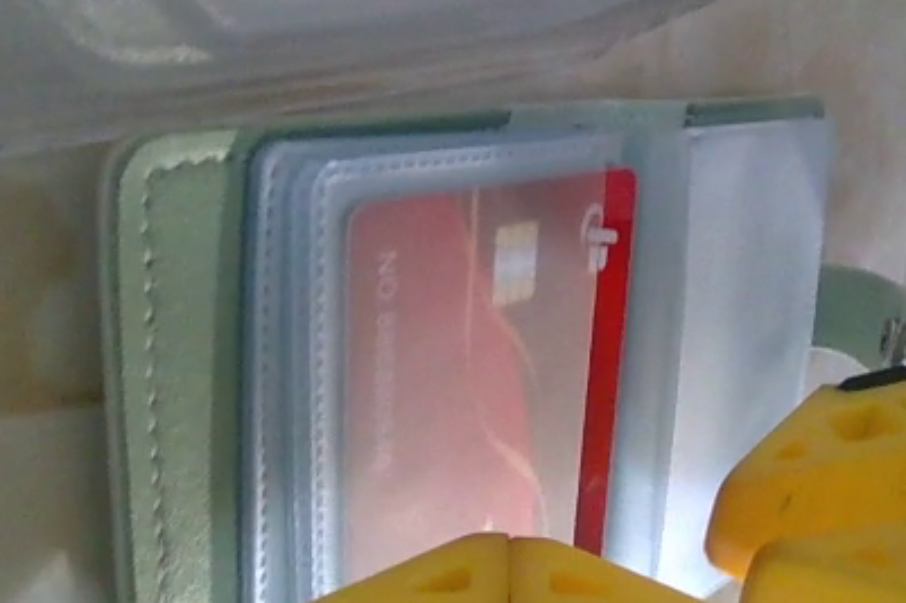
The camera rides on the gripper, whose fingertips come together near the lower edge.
In this image, how far are the gripper's fingertips from the red credit card? I need it in centimeters. Round it. 4
